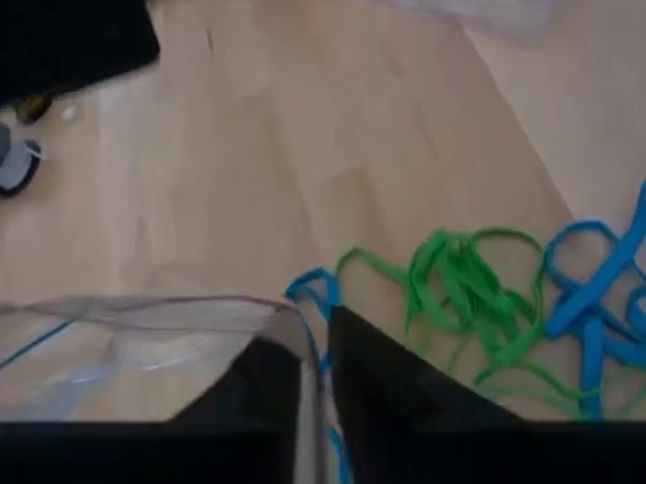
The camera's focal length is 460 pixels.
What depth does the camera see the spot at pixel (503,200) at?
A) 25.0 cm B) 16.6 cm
A
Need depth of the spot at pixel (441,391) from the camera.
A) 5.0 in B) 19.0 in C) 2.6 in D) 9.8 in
C
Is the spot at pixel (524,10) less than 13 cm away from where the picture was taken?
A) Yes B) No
B
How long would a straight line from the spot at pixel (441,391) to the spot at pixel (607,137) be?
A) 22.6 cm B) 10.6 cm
A
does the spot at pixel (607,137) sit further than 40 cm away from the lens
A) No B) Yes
A
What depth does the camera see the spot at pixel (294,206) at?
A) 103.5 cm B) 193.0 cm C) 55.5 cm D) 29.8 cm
D
